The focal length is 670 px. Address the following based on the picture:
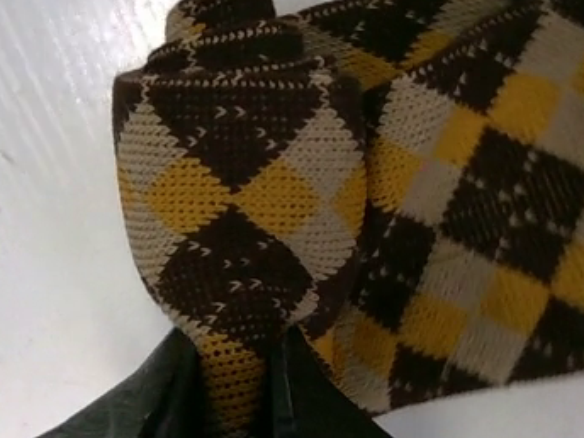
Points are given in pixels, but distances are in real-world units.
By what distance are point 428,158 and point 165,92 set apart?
2.18 inches

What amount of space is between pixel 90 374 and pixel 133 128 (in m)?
0.085

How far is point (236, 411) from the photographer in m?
0.121

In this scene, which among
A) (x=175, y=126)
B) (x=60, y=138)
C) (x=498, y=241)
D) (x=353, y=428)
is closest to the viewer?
(x=353, y=428)

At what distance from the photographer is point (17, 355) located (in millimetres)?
179

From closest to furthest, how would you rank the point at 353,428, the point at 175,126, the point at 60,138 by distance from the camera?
the point at 353,428 < the point at 175,126 < the point at 60,138

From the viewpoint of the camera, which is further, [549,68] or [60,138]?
[60,138]

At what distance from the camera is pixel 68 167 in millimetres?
165

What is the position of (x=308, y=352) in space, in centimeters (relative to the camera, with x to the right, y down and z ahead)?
(0.3, 2.4, 11.8)

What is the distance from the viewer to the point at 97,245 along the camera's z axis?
16.9cm

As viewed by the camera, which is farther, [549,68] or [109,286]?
[109,286]

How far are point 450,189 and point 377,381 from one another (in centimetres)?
4.6

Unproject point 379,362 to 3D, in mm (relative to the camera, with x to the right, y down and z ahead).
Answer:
(20, 32, 150)

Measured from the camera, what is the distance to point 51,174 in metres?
0.166

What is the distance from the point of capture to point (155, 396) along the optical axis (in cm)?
9.5

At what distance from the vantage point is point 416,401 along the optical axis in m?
0.151

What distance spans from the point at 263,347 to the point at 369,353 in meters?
0.037

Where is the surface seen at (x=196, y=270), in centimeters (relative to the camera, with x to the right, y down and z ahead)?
(-1.8, 1.0, 12.3)

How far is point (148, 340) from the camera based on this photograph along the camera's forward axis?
17.3cm

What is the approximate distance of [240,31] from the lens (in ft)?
0.428

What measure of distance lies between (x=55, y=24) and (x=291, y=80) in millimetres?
68

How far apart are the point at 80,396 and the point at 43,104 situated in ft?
0.260
